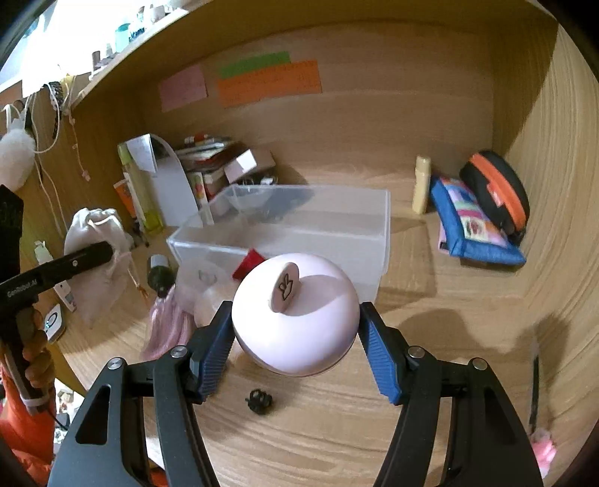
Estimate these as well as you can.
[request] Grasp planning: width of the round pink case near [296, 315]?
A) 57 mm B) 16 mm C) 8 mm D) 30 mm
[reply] A) 57 mm
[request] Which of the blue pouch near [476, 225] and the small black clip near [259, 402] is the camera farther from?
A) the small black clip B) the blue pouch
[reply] B) the blue pouch
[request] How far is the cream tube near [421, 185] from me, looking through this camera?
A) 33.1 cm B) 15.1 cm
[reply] A) 33.1 cm
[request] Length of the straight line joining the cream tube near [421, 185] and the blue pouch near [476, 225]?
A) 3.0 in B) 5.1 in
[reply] B) 5.1 in
